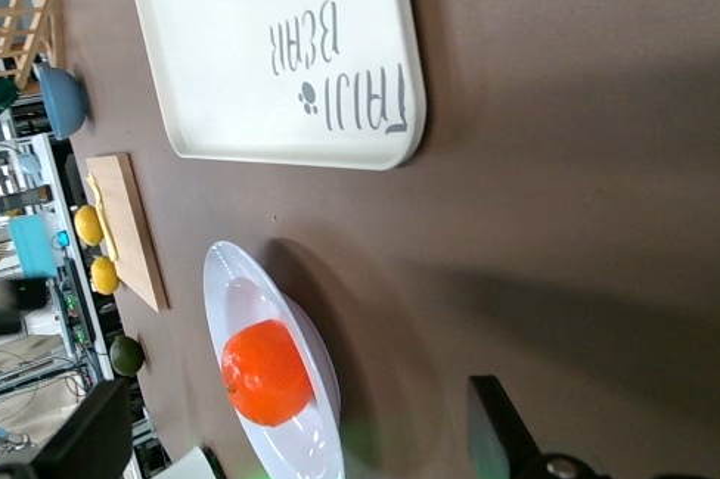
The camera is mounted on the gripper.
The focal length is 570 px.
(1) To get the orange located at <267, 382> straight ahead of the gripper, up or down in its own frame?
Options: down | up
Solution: down
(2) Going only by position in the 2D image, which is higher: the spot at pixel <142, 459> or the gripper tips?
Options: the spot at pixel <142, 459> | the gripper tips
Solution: the gripper tips
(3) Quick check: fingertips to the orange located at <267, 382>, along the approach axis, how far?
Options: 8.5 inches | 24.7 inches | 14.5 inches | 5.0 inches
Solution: 8.5 inches
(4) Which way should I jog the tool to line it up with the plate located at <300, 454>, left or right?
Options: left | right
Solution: left
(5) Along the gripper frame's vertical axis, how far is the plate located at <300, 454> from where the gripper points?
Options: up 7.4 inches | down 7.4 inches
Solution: down 7.4 inches
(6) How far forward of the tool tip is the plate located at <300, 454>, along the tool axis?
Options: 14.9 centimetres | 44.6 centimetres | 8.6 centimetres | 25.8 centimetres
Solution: 25.8 centimetres
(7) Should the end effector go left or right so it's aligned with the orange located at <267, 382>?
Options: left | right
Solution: left
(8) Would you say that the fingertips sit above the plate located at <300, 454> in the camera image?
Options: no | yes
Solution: yes
